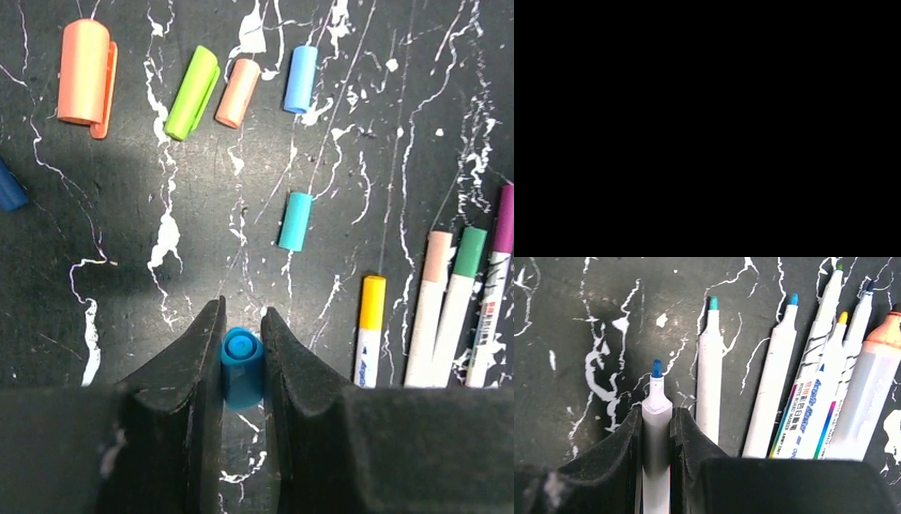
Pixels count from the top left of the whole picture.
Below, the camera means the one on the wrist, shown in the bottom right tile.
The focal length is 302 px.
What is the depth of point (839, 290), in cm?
17.1
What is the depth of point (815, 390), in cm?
17.1
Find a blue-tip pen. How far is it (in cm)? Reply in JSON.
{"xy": [656, 393], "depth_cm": 13.1}
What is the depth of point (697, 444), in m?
0.10
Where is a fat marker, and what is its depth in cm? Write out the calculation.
Position in the image: (874, 392)
Edge pixels: (851, 377), (888, 390)
Apparent size = sqrt((888 - 851)^2 + (390 - 377)^2) = 39 px
Physical size ≈ 2.3 cm
Distance from the camera = focal length * physical size / apparent size = 302 * 2.3 / 39 = 17.8 cm
